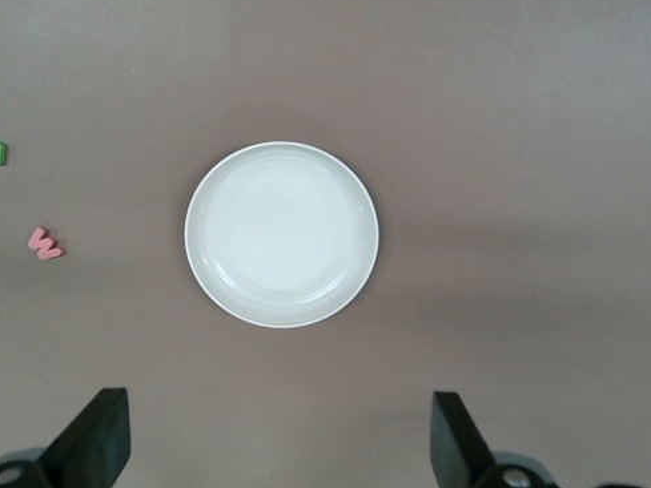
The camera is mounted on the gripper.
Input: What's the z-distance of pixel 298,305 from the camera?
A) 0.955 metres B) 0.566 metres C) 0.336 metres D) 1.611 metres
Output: B
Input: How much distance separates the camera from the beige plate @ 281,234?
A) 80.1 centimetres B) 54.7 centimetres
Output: B
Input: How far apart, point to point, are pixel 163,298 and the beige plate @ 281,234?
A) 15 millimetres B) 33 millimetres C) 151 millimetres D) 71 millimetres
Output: C
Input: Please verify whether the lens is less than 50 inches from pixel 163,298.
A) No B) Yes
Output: B
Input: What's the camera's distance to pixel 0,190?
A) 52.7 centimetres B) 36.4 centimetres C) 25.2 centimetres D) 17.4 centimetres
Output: A
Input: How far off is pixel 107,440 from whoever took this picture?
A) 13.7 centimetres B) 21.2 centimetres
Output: A
